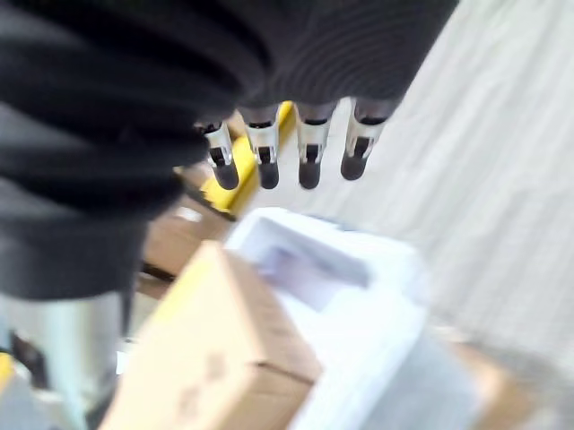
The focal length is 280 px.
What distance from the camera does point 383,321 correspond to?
225 mm

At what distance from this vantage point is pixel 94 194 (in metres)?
0.07

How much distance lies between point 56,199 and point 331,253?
0.30 metres

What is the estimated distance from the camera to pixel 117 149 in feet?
0.20

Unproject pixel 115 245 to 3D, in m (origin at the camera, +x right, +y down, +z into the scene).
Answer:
(-0.043, 0.005, 0.078)

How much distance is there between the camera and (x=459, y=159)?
81.5cm

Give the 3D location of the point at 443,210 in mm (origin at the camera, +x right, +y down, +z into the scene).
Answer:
(472, -48, 789)

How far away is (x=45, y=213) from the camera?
0.07 meters

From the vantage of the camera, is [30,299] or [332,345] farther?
[332,345]

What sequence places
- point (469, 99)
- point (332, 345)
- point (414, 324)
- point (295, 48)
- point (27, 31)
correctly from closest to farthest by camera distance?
point (27, 31) < point (295, 48) < point (414, 324) < point (332, 345) < point (469, 99)

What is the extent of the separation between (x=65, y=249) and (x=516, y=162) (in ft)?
3.10

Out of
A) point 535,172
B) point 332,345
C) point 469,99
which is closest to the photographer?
point 332,345

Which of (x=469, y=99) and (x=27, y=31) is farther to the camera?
(x=469, y=99)

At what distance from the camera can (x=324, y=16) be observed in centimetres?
6.1

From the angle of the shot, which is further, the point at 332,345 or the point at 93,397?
the point at 332,345

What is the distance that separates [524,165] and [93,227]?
93.4 centimetres

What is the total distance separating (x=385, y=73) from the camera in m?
0.08

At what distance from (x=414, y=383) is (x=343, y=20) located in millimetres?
325

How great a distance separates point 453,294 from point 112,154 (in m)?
0.81

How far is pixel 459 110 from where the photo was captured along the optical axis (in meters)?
0.87

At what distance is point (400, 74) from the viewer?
3.20 inches

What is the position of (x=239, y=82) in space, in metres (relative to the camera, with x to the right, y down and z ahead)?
(-0.008, -0.035, 0.068)

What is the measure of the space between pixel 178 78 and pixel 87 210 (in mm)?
36
